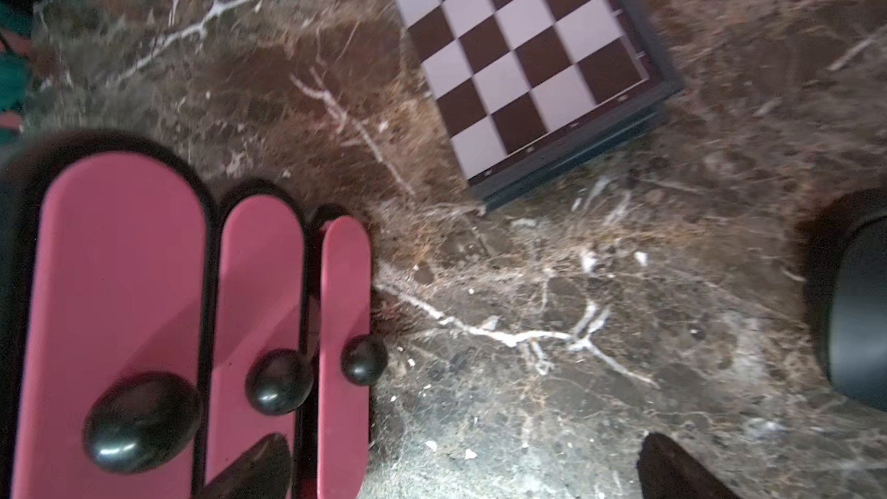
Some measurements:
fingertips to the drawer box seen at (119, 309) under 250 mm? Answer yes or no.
Yes.
